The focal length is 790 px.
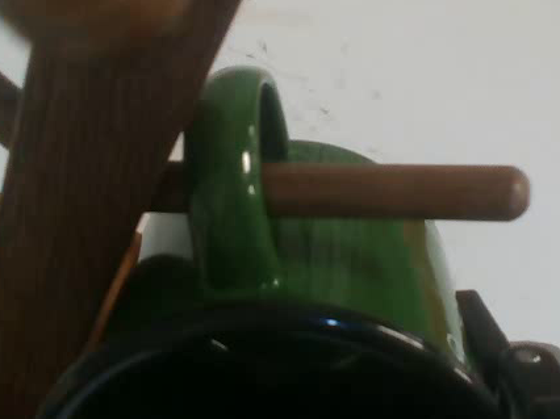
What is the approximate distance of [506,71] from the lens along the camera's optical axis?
0.452 m

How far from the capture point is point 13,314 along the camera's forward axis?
0.520 ft

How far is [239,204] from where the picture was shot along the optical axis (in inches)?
4.80

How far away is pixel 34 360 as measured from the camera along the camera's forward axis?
6.74 inches

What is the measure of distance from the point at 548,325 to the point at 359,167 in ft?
0.838

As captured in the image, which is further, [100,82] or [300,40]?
[300,40]

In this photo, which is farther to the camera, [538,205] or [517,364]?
[538,205]

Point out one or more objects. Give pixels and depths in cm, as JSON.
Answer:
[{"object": "post", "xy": [90, 218], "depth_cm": 13.2}, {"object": "low peg", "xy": [404, 193], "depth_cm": 12.6}]

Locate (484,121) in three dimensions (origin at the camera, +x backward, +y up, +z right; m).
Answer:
(-0.419, 0.047, 0.108)

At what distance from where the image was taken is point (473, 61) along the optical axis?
1.464 feet

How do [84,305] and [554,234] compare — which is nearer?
[84,305]

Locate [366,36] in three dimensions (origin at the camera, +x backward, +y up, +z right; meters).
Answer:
(-0.422, 0.093, 0.046)

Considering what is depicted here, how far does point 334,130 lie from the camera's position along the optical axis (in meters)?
0.371

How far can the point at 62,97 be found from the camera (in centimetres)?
11.2

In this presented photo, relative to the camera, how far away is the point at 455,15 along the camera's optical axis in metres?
0.465

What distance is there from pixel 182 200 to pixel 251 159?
1.7 centimetres

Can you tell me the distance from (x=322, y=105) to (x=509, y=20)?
17.3 cm

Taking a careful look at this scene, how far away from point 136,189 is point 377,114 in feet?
0.905
